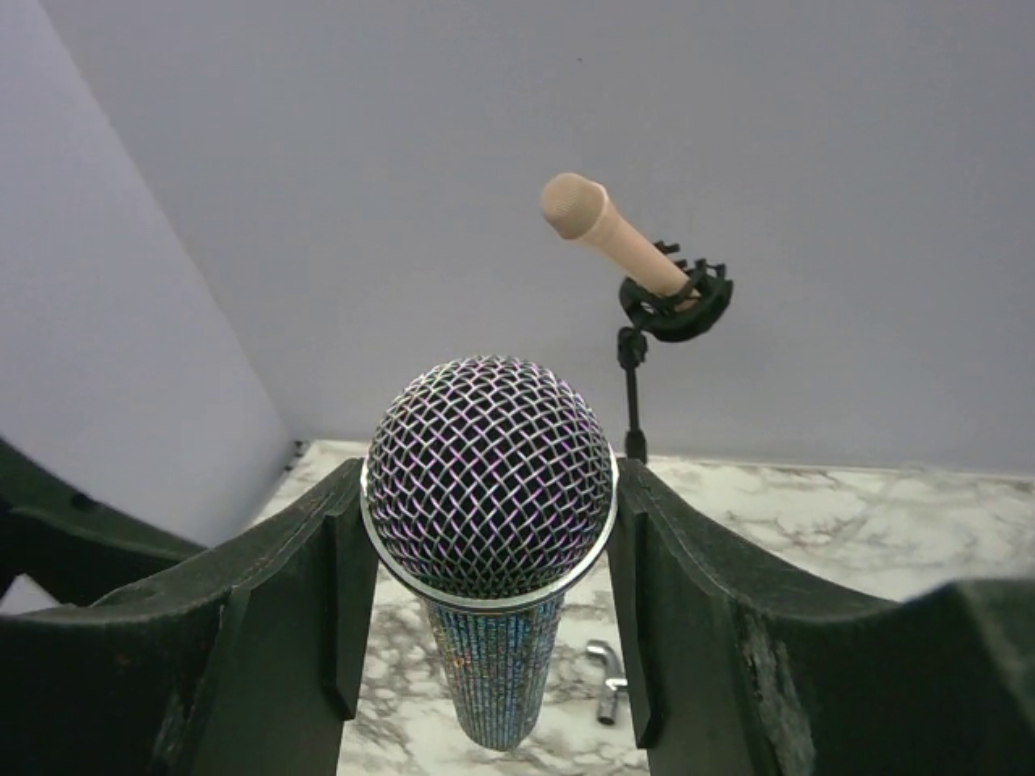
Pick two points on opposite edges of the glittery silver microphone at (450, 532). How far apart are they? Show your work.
Actual size ≈ 4.3 cm
Endpoints: (361, 497), (575, 581)
Size in pixels = √((575 - 361)² + (581 - 497)²) = 230 px
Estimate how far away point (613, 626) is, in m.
0.67
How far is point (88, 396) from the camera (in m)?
0.72
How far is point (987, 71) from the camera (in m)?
0.51
